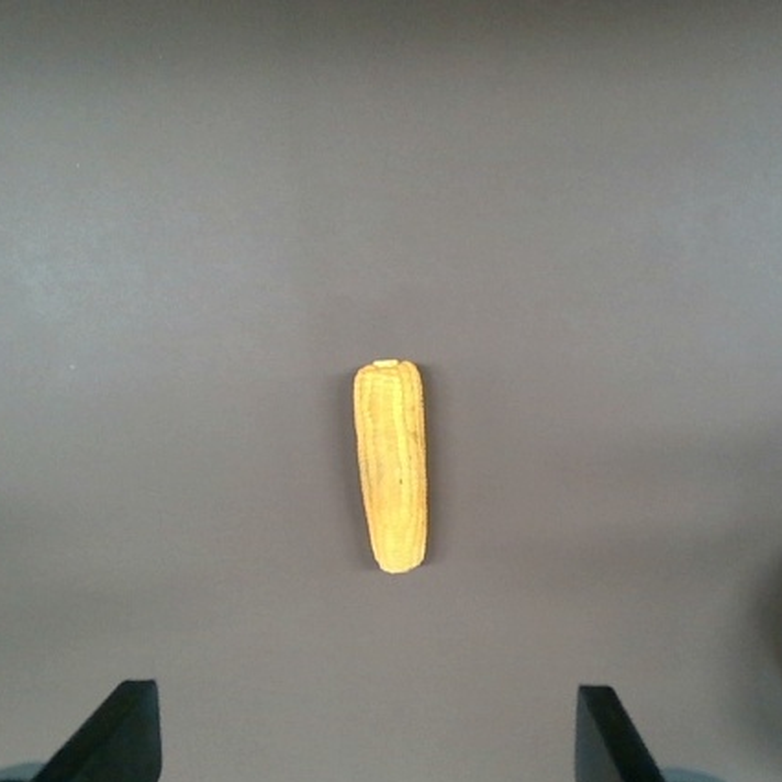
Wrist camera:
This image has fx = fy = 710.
A grasp on the corn located at (390,402) requires a jaw opening of about 5 cm.
The scene depth at the corn located at (390,402) is 50 cm.
The overall length of the corn located at (390,402) works out to 16 cm.
